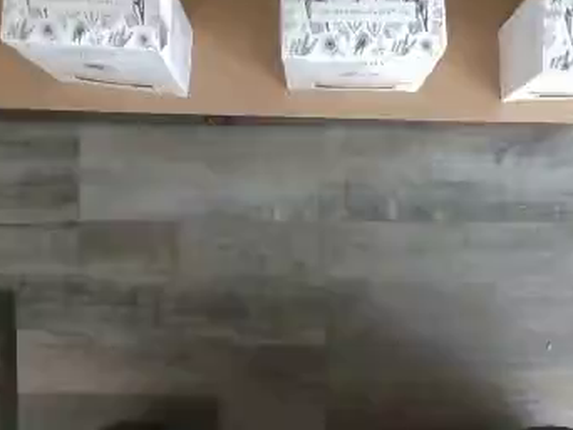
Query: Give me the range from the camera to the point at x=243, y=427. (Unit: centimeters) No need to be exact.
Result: 99
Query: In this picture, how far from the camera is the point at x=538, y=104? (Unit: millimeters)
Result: 904
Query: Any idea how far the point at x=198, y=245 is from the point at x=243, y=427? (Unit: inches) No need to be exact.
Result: 7
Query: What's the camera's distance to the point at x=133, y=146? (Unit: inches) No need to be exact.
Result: 39
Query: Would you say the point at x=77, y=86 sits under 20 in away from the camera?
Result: No
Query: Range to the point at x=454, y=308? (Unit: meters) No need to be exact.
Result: 0.98
